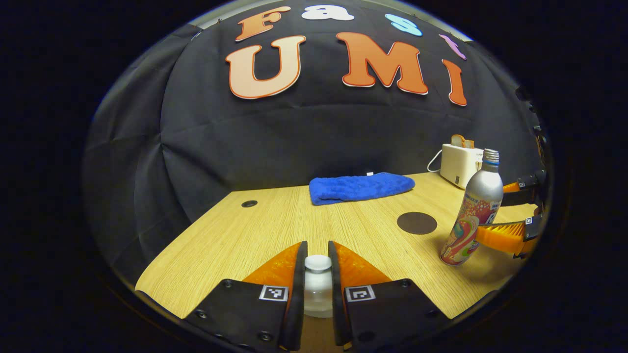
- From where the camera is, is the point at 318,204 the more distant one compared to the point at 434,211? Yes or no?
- yes
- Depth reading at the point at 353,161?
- The depth is 23.1 inches.
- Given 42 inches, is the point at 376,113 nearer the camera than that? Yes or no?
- yes
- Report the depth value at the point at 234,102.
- Approximately 18.5 inches.
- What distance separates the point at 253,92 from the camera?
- Somewhere near 18.2 inches.
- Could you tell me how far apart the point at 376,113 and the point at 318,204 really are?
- I'd say 16.1 inches.
